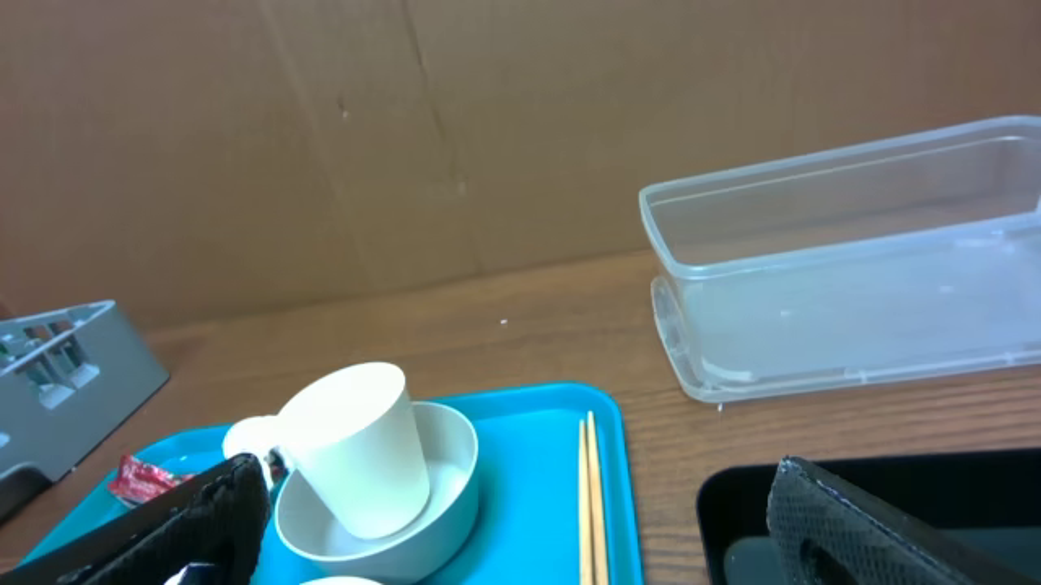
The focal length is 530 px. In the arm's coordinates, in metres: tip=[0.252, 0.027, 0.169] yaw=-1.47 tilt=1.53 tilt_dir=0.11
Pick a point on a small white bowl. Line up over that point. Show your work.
Small white bowl: pixel (396, 559)
Going straight down, the gripper lands: below the image
Gap right in the image ≈ -0.099 m
Gap up in the image ≈ 0.106 m
Image right, in the arm's axes = (cos(yaw), sin(yaw)) = (cos(-1.47), sin(-1.47)) = (0.101, -0.995)
Image up, in the arm's axes = (-sin(yaw), cos(yaw)) = (0.995, 0.101)
Move = gap right * image right + gap up * image up = -0.099 * (0.101, -0.995) + 0.106 * (0.995, 0.101) = (0.095, 0.109) m
New position = tip + move = (0.252, 0.027) + (0.095, 0.109) = (0.347, 0.136) m
Length of the move = sqrt(0.095^2 + 0.109^2) = 0.145 m
Already lined up (within 0.02 m)? 0.145 >= 0.02, so no
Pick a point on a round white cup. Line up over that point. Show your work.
Round white cup: pixel (348, 436)
Going straight down, the gripper lands: below the image
Gap right in the image ≈ -0.112 m
Gap up in the image ≈ 0.139 m
Image right, in the arm's axes = (cos(yaw), sin(yaw)) = (cos(-1.47), sin(-1.47)) = (0.101, -0.995)
Image up, in the arm's axes = (-sin(yaw), cos(yaw)) = (0.995, 0.101)
Move = gap right * image right + gap up * image up = -0.112 * (0.101, -0.995) + 0.139 * (0.995, 0.101) = (0.127, 0.125) m
New position = tip + move = (0.252, 0.027) + (0.127, 0.125) = (0.379, 0.152) m
Length of the move = sqrt(0.127^2 + 0.125^2) = 0.178 m
Already lined up (within 0.02 m)? 0.178 >= 0.02, so no
